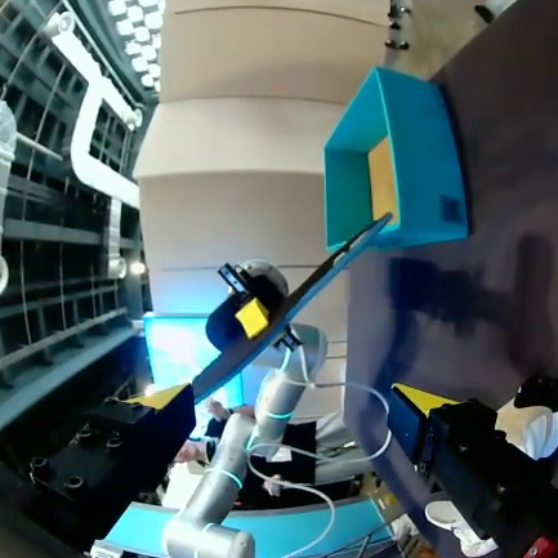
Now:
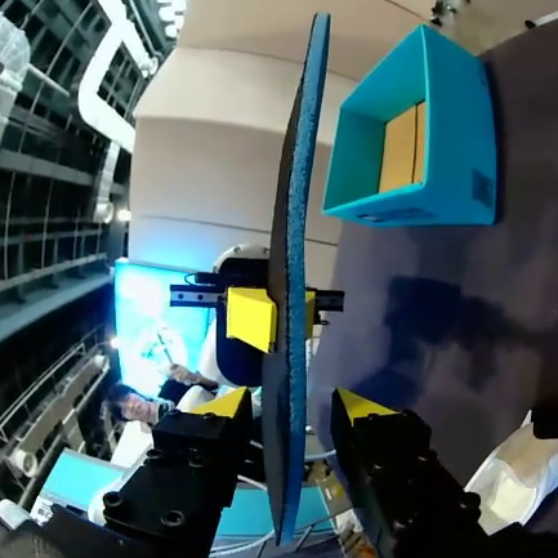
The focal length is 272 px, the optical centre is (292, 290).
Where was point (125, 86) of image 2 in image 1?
[115, 142]
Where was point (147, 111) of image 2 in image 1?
[147, 170]
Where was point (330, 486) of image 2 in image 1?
[382, 496]
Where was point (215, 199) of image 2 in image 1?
[227, 243]
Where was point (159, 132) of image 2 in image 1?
[162, 188]
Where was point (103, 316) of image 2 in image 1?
[133, 368]
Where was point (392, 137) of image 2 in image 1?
[374, 165]
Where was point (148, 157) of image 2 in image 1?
[156, 214]
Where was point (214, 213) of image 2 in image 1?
[228, 256]
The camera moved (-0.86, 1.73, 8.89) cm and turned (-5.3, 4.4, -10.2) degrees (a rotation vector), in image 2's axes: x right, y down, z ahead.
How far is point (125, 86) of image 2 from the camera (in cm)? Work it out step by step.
In image 1: (115, 142)
Lens distortion: too large to triangulate
Depth ≈ 390.1 cm
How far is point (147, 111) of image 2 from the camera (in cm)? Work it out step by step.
In image 1: (147, 170)
Lens distortion: too large to triangulate
Depth ≈ 116.6 cm
